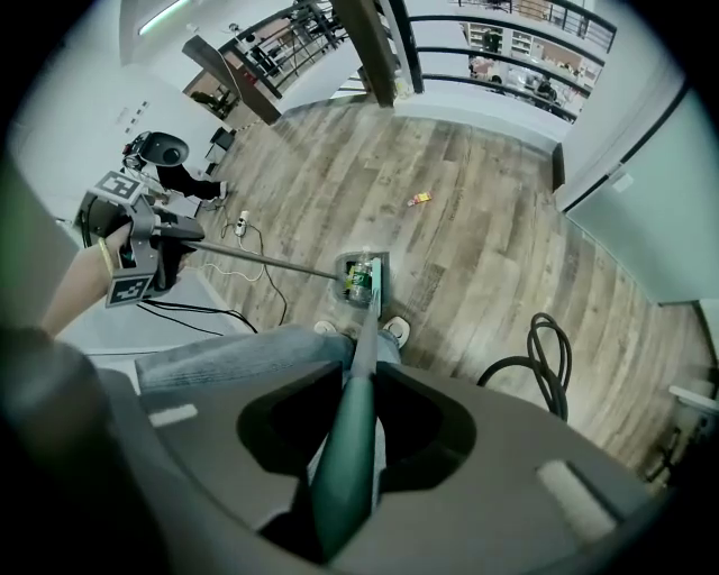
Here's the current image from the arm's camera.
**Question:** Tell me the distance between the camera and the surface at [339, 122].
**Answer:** Around 104.9cm

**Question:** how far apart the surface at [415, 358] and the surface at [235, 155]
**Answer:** Around 301.1cm

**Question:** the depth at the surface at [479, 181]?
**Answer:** Around 67.9cm

